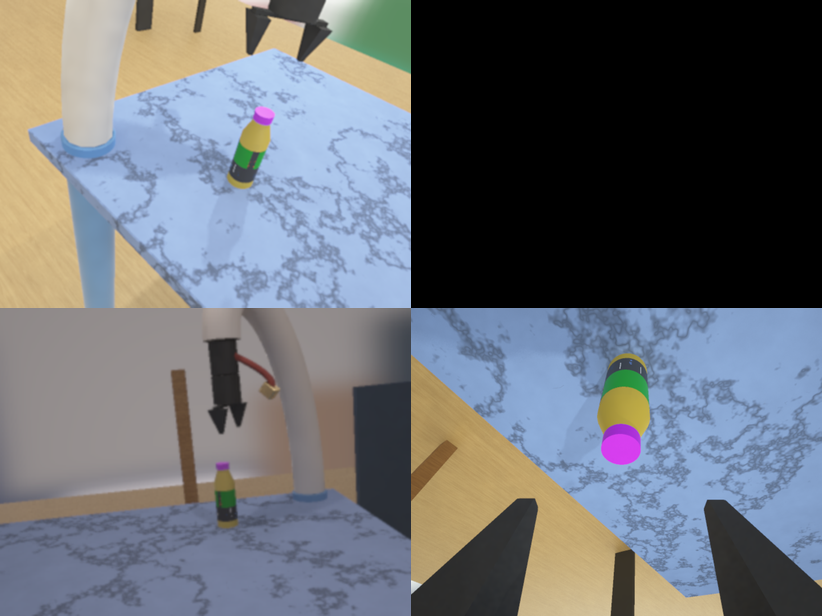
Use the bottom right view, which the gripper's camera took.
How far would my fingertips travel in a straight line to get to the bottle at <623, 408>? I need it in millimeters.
102 millimeters.
